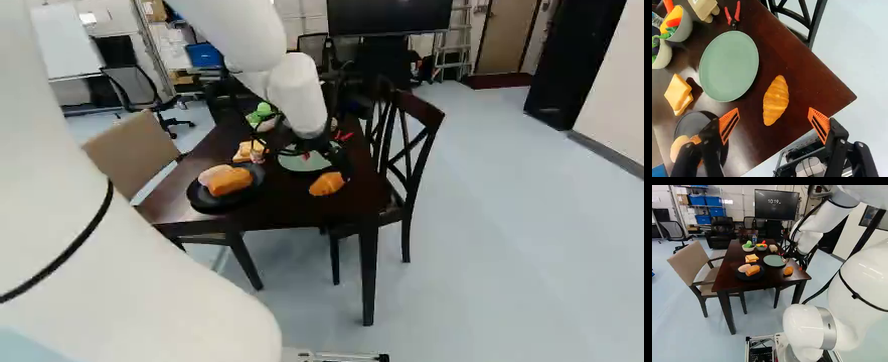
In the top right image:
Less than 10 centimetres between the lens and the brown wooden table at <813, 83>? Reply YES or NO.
NO.
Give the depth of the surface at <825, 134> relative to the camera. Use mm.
123 millimetres.
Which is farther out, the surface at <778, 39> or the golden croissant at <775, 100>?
The surface at <778, 39>.
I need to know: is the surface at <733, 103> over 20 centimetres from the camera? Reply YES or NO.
YES.
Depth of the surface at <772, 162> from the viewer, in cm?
94.6 centimetres.
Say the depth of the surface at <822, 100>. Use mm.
232 millimetres.
